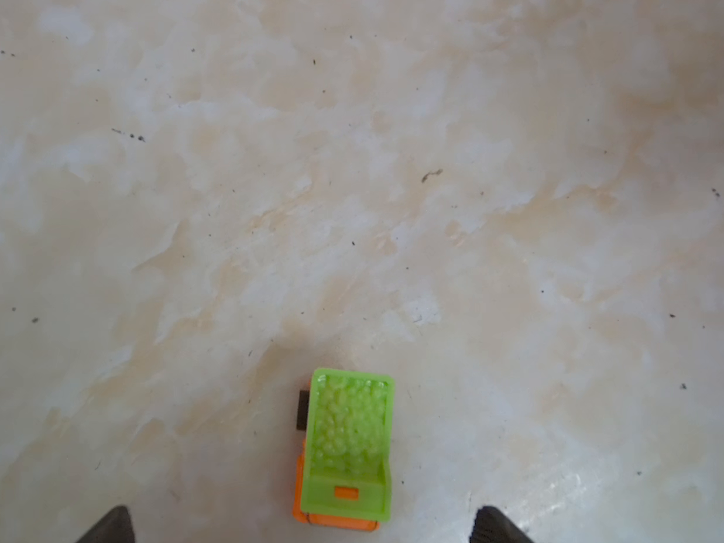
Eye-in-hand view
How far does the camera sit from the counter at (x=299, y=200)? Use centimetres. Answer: ~15.9 cm
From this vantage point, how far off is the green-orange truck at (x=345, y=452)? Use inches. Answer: ~4.6 in
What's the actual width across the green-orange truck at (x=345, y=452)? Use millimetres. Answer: ~26 mm
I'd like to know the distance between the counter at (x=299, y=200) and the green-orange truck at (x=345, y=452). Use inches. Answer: ~3.6 in
